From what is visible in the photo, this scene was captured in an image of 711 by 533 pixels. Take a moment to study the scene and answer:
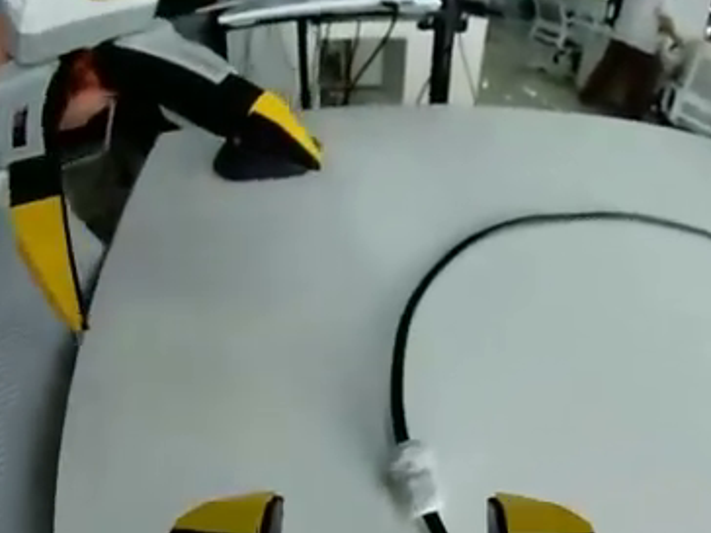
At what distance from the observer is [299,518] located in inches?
5.98

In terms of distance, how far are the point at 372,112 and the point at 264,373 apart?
39.3cm

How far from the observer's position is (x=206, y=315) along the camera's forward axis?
240 mm

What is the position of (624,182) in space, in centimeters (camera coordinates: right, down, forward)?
(30.7, -10.3, 40.0)

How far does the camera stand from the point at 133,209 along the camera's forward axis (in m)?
0.34

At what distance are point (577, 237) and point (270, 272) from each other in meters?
0.24

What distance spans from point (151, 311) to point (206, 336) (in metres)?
0.05

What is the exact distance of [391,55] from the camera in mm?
1836

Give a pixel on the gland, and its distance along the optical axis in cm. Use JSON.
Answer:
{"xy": [411, 475], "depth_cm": 15.2}

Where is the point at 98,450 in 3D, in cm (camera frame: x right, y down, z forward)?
(-13.3, 9.1, 16.8)

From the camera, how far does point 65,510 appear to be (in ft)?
0.46

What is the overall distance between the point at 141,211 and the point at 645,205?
49.9 cm

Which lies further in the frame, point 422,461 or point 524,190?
point 524,190

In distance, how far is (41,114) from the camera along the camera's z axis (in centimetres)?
12.6

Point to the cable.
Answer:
(399, 342)

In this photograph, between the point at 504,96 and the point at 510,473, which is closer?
the point at 510,473

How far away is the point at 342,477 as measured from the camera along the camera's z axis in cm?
16.7

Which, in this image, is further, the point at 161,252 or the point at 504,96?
the point at 504,96

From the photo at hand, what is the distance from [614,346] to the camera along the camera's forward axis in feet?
0.73
